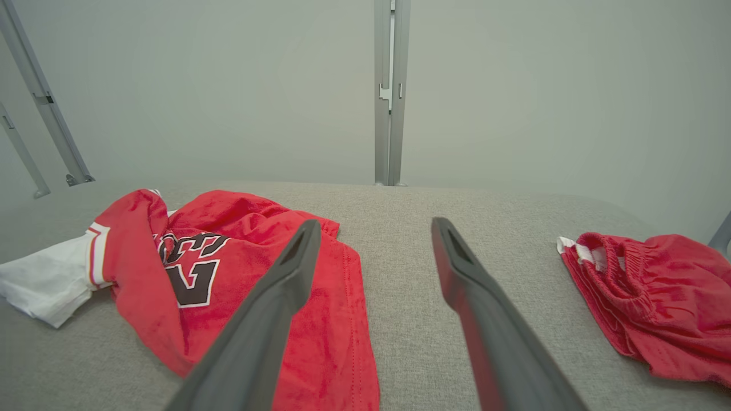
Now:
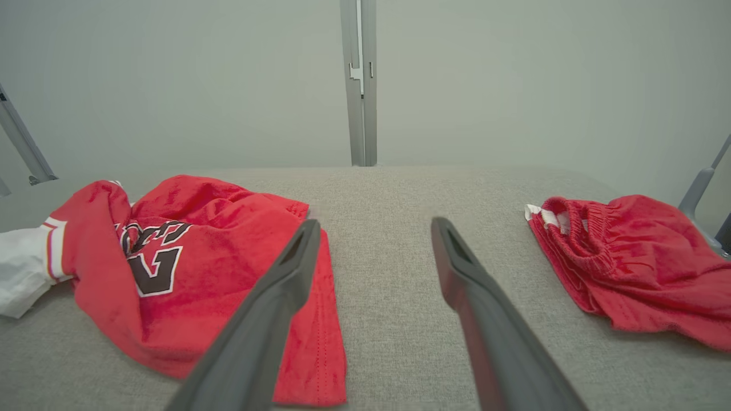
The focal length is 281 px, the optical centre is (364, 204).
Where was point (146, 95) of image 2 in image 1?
[183, 105]
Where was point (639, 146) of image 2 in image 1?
[670, 177]
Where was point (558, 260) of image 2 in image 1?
[593, 298]
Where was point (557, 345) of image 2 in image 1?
[594, 389]
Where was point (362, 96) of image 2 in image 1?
[389, 111]
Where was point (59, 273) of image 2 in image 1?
[100, 279]
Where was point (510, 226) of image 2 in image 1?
[542, 259]
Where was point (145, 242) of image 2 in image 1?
[180, 251]
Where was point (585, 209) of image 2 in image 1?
[621, 246]
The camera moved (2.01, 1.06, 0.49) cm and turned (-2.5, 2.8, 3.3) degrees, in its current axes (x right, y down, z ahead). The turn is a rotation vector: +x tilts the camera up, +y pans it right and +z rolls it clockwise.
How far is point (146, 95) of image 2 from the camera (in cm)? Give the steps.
Same point in image 1: (183, 105)
Lens distortion: small
With the camera's turn undone = (183, 105) rotated by (2.5, -2.8, -3.3) degrees = (154, 99)
Parallax in x = 154 - 146 = 8 px, too small to triangulate
Estimated depth ~ 72.1 cm
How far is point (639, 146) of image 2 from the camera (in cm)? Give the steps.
Same point in image 1: (670, 177)
Lens distortion: too large to triangulate
Estimated depth ~ 73.5 cm
